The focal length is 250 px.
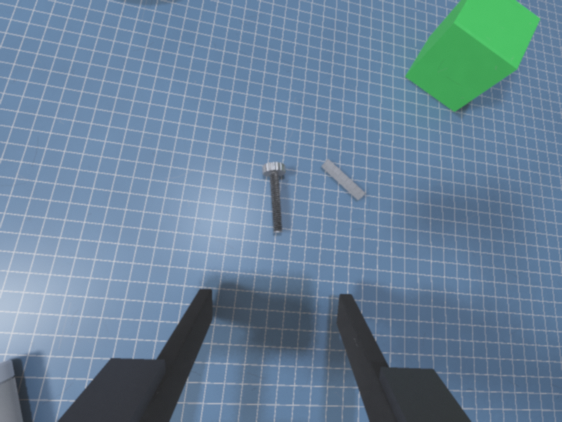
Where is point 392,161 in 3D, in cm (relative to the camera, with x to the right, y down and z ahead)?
(7.9, -3.5, 18.0)

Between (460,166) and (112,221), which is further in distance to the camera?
(460,166)

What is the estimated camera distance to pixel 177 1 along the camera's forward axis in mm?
176

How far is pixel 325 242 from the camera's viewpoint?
161mm

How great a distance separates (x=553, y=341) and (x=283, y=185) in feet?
0.71

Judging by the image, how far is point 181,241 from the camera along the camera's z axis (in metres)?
0.15

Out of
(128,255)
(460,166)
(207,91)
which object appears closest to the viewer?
(128,255)

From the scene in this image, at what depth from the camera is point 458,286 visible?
0.561 ft

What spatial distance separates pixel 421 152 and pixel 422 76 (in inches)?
2.24

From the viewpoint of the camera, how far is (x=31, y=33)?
0.509 feet

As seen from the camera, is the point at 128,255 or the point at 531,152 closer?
the point at 128,255

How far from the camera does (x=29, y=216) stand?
5.39 inches

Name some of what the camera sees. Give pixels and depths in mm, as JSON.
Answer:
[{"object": "bolt", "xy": [274, 175], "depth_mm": 154}, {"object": "block", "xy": [473, 50], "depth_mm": 157}]

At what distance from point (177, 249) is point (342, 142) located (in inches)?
5.04

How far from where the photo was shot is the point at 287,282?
0.15 meters

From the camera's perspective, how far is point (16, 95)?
14.7 centimetres

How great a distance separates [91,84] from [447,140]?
24.7 centimetres

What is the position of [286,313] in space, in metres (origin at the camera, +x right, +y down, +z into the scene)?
(0.003, 0.061, 0.150)
